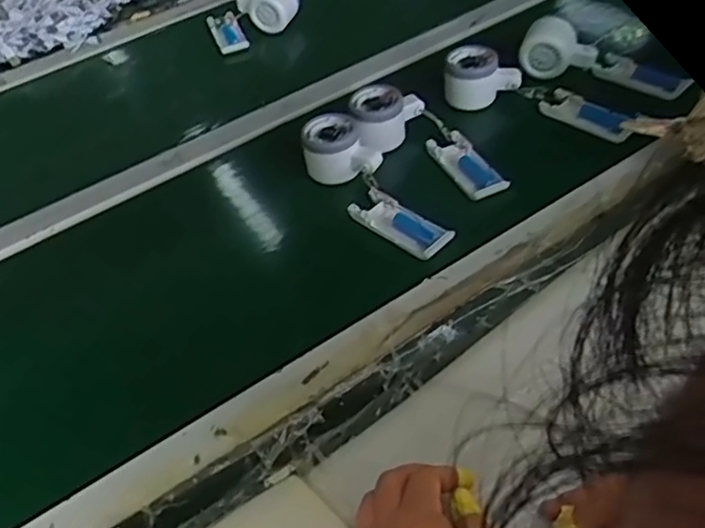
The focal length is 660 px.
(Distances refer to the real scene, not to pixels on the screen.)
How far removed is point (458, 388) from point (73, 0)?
841mm

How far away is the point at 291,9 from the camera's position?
906mm

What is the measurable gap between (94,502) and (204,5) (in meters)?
0.785

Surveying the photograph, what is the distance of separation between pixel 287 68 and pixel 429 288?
0.574m

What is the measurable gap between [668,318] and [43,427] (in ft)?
1.976

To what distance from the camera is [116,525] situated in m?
0.462

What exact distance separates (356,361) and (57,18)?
73.6cm

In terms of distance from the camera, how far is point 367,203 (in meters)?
0.647

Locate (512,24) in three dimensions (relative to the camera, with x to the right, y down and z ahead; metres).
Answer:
(0.248, -0.370, 1.023)

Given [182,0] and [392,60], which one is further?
[182,0]

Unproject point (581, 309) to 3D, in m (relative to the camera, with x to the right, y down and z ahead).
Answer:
(0.187, 0.037, 0.540)

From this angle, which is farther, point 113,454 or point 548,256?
point 113,454

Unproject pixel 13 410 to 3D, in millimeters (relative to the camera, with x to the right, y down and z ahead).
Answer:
(-343, 149, 670)

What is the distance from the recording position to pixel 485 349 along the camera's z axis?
531 millimetres

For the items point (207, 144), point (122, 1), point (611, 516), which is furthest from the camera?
point (122, 1)

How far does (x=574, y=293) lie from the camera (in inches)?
21.79

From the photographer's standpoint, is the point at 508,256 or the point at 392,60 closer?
the point at 508,256

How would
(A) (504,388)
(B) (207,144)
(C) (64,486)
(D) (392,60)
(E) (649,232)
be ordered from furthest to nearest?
(D) (392,60)
(B) (207,144)
(C) (64,486)
(E) (649,232)
(A) (504,388)

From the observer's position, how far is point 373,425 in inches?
19.37

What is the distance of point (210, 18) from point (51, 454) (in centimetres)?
62.3

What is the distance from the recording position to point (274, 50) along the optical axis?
36.86 inches

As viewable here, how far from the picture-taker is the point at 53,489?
0.681 metres

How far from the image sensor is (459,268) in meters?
0.592
